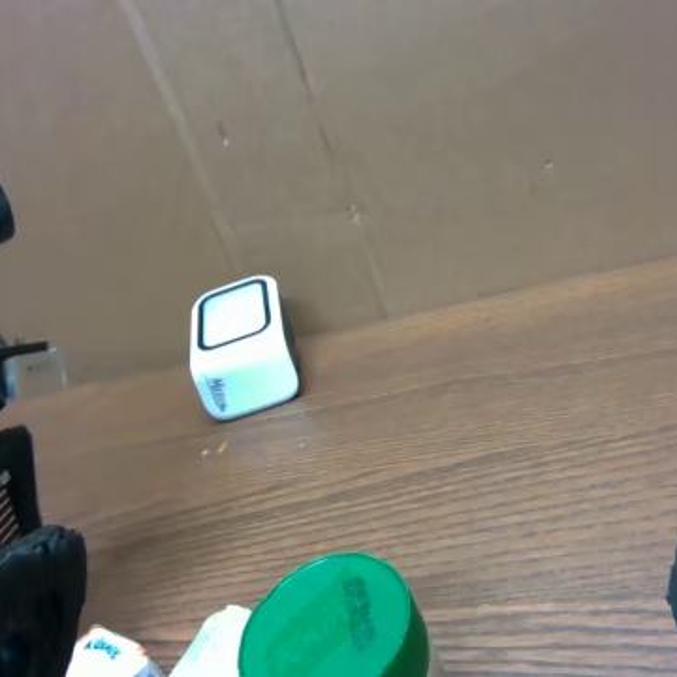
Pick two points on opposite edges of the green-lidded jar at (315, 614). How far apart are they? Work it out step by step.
Actual size ≈ 6.5 cm
Opposite edges: (252, 614), (420, 614)
Size in the image = 420 − 252 = 168 px
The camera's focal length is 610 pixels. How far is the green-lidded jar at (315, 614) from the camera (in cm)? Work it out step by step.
Depth = focal length × actual size ÷ size in the image = 610 × 6.5 ÷ 168 = 23.6 cm
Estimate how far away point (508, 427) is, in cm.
42.6
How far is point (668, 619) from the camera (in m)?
0.27
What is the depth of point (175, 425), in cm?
58.9
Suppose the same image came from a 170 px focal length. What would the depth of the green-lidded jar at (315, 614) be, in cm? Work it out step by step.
Depth = focal length × actual size ÷ size in the image = 170 × 6.5 ÷ 168 = 6.6 cm
